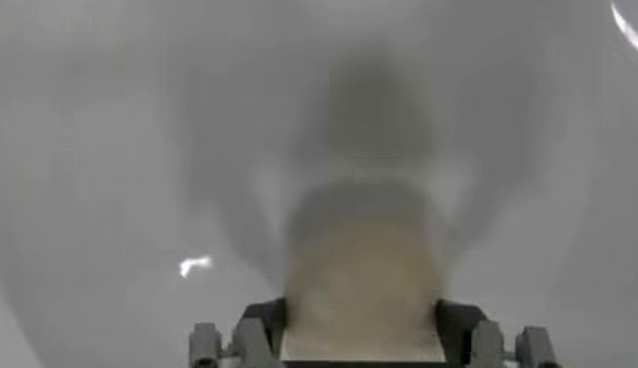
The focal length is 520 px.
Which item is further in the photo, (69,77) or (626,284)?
(626,284)

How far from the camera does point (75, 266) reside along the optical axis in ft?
0.739

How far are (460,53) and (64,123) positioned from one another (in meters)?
0.174

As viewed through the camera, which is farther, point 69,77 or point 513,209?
point 513,209

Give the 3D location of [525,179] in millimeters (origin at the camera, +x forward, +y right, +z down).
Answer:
(240, 97, -2)

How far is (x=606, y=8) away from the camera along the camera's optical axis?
0.227 meters

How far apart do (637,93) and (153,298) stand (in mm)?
236

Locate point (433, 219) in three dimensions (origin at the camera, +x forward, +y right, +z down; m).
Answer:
(0.239, 0.053, 0.016)

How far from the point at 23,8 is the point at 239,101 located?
9.0 centimetres

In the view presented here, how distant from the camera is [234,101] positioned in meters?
0.231

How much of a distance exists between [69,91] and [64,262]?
72 millimetres

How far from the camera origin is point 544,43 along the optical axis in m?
0.233

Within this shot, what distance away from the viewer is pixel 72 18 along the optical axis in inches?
8.37

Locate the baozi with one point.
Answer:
[360, 266]

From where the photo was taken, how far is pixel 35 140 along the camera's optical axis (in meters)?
0.218

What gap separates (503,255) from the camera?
24.2cm

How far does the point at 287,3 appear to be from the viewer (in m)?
0.227
